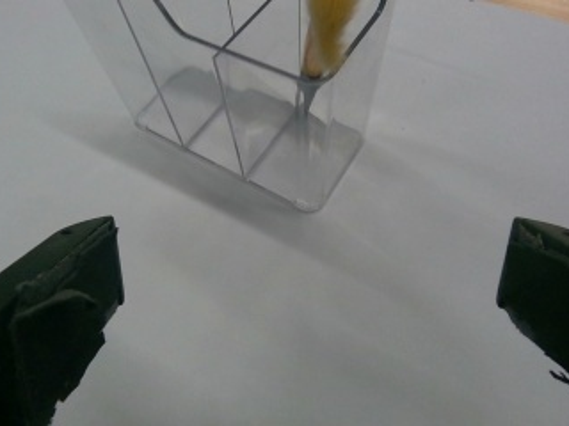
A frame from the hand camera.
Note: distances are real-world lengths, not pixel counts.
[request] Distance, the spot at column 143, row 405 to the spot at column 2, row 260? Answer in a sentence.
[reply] I'd say 10.8 centimeters.
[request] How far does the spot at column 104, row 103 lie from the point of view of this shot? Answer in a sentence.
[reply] The spot at column 104, row 103 sits about 24.0 centimeters away.
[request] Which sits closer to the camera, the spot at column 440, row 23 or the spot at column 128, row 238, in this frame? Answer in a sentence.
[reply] That's the spot at column 128, row 238.
